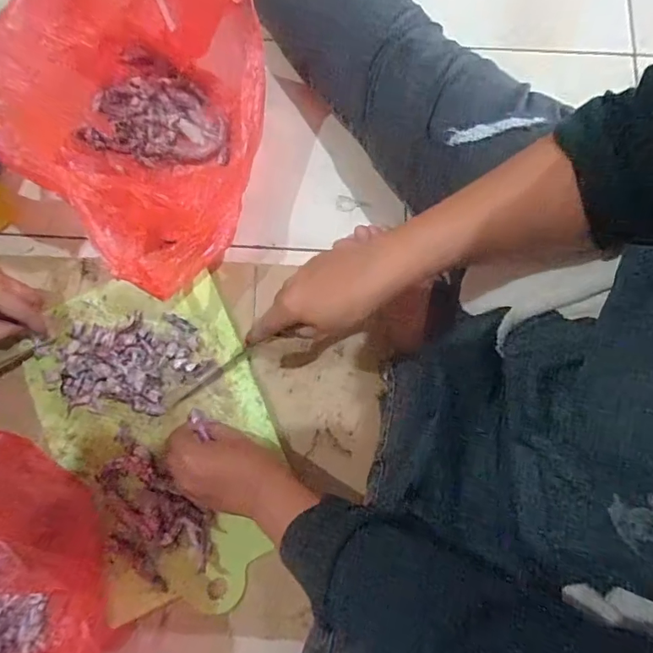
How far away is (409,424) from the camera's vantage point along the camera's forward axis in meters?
0.466

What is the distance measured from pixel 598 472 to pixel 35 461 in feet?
1.744

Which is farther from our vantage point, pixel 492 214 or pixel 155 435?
pixel 155 435

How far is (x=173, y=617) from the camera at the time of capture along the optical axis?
1.613ft

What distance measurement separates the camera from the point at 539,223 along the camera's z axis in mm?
363

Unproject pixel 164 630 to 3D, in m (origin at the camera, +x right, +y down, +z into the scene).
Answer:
(-0.165, 0.308, 0.486)

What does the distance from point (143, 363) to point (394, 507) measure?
0.315 meters

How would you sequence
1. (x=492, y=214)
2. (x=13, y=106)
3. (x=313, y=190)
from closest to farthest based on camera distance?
(x=492, y=214)
(x=13, y=106)
(x=313, y=190)

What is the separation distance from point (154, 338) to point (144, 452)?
0.126 m

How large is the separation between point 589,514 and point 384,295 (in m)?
0.213

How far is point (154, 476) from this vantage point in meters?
0.495

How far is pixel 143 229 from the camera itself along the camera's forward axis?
0.477 metres

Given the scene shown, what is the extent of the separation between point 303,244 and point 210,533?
1.167ft

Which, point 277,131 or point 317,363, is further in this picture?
point 277,131

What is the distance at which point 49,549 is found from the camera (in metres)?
0.381

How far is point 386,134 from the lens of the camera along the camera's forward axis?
50.4cm

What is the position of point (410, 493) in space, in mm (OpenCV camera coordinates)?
(73, 144, 417)

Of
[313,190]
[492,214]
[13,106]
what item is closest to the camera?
[492,214]

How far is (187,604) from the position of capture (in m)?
0.496

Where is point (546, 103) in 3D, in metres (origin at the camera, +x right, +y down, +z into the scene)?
(0.216, -0.219, 0.462)

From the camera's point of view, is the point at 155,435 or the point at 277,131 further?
the point at 277,131

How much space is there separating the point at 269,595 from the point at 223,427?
0.183 metres

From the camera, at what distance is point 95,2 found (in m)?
0.496
